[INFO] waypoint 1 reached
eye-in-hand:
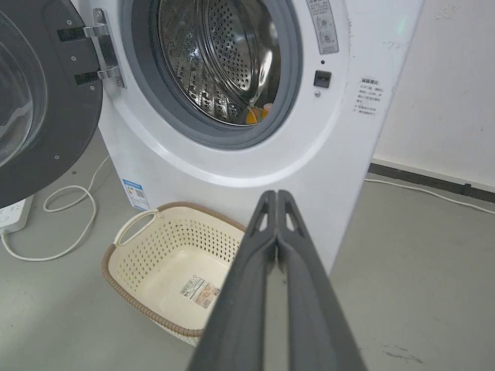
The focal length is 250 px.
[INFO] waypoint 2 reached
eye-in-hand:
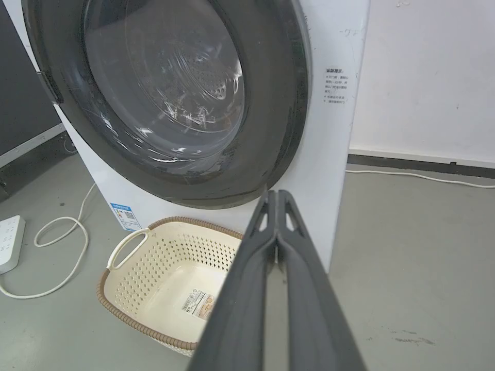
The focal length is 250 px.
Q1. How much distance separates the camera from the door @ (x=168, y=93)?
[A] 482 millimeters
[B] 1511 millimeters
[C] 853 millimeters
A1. A

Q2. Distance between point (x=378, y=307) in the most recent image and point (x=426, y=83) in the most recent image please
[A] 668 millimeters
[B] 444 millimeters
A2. A

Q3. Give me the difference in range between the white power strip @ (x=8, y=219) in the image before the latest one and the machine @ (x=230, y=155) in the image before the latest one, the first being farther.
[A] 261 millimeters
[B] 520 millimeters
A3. A

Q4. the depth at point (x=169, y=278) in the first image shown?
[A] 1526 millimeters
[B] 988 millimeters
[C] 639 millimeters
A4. C

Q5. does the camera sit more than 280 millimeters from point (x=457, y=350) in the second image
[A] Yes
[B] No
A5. A

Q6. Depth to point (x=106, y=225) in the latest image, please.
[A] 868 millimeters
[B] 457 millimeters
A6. A

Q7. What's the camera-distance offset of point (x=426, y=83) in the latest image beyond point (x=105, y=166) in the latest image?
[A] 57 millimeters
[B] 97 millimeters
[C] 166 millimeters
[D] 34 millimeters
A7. B

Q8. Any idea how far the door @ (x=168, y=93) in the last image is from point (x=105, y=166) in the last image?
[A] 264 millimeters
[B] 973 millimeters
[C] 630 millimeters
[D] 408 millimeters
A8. A

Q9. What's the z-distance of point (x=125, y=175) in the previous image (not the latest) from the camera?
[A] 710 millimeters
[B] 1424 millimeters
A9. A

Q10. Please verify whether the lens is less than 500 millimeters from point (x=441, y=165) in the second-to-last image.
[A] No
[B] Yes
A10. A

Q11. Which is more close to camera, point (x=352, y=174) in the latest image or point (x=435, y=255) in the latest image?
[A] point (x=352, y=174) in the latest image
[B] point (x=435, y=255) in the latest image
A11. B

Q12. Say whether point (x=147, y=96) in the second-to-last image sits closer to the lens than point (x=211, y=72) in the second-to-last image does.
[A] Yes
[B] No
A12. A

